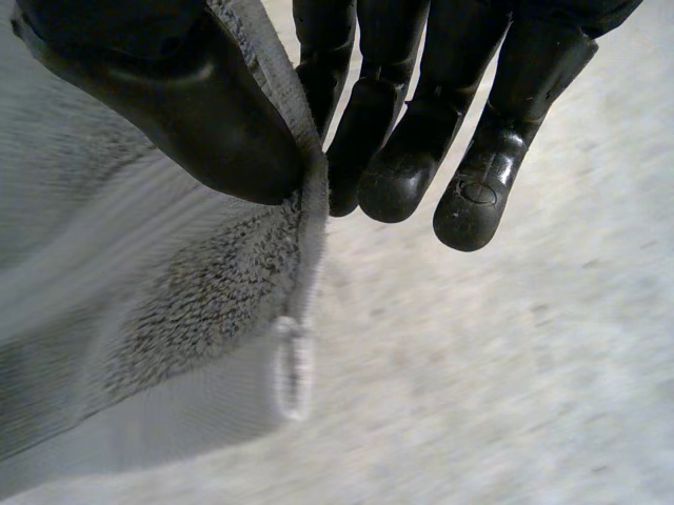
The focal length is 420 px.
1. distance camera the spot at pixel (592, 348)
~64.5 cm
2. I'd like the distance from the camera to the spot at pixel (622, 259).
~68.5 cm
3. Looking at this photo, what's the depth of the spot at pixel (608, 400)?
~63.6 cm
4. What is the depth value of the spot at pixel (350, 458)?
~53.4 cm
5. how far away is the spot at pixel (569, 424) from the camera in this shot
~61.5 cm
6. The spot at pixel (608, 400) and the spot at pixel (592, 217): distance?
~29.2 cm
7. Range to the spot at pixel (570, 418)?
~61.7 cm
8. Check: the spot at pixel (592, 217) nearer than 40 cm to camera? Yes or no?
no
